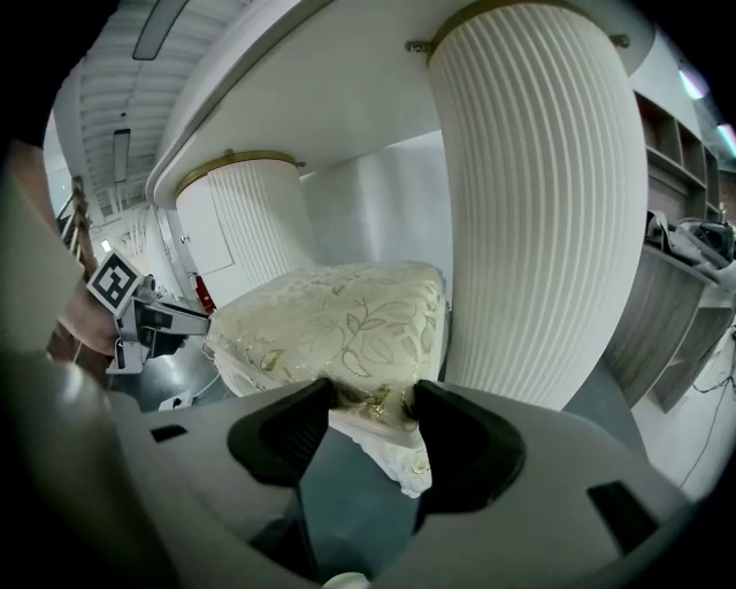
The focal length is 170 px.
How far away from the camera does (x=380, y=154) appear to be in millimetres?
506

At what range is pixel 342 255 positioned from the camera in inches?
29.22

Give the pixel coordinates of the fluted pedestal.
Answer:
(534,207)

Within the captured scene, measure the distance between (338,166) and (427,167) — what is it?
32.1 centimetres

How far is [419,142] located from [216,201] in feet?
1.99

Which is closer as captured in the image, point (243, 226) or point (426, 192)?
point (243, 226)

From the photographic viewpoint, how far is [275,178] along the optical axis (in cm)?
36.5

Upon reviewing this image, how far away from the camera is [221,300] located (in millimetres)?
407

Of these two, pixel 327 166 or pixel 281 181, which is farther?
pixel 327 166

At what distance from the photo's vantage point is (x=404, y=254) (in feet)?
2.16

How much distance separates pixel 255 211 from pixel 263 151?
15.7cm

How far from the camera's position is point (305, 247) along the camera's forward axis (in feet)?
1.59

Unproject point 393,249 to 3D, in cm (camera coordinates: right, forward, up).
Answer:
(9.7, 66.0, 17.8)

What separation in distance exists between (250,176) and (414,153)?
496mm

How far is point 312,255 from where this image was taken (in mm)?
513

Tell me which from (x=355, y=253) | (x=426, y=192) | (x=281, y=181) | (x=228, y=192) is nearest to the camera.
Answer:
(x=228, y=192)

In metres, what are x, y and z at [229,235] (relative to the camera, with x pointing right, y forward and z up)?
(-0.327, 0.331, 0.140)

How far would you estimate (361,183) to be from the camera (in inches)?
22.58

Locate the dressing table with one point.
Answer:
(335, 105)
